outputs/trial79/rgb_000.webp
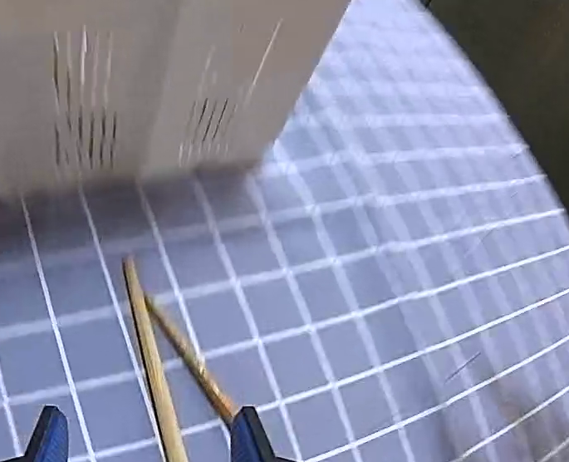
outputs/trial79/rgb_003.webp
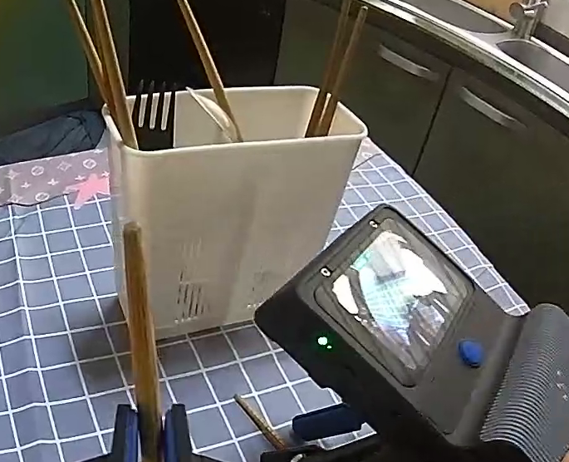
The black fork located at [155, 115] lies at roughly 28 cm from the camera.
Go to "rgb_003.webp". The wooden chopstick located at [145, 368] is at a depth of 11 cm.
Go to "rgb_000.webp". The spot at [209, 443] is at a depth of 18 cm.
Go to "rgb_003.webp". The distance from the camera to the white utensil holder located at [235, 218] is 29 cm.
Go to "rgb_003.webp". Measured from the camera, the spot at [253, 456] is 29 cm away.
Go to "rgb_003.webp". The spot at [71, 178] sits 45 cm from the camera.
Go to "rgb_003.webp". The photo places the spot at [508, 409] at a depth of 15 cm.
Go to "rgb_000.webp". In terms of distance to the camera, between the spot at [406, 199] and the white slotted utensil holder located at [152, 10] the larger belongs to the spot at [406, 199].
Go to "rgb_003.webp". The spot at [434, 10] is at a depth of 116 cm.
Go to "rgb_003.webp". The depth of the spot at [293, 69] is 112 cm.
